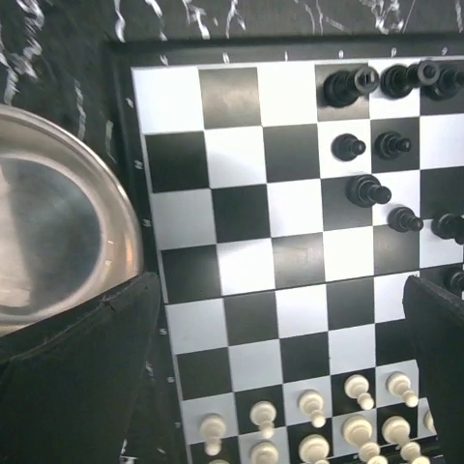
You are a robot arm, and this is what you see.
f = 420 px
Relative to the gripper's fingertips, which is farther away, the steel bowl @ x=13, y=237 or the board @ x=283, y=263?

The steel bowl.

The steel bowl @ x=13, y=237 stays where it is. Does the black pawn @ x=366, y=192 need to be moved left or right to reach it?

Left.

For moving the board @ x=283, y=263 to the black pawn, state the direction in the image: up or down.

Up.

